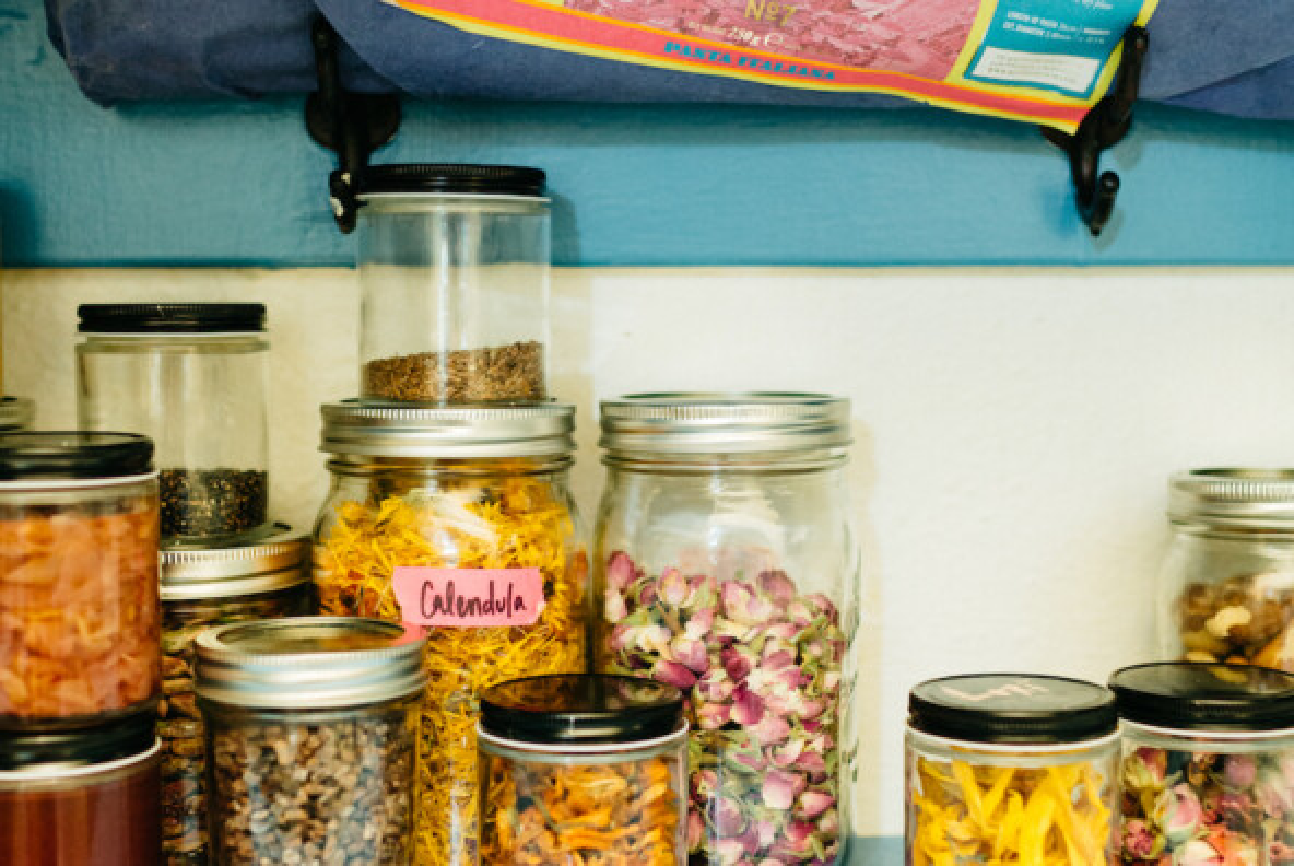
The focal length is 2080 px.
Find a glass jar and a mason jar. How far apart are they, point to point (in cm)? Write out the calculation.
Glass jar: pixel (453, 283), depth ≈ 78.7 cm
Mason jar: pixel (186, 405), depth ≈ 79.1 cm
Difference across the image ≈ 11.2 cm
Depth difference = 79.1 - 78.7 = 0.4 cm
Total distance = sqrt(difference across the image^2 + depth difference^2) = sqrt(11.2^2 + 0.4^2) = 11.2 cm
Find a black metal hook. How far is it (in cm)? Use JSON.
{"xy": [346, 123], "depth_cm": 82.2}
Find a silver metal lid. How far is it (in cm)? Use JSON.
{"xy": [449, 429], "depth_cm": 72.9}
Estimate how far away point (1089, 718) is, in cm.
67.6
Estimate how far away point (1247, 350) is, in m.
0.865
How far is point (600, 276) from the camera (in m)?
0.849
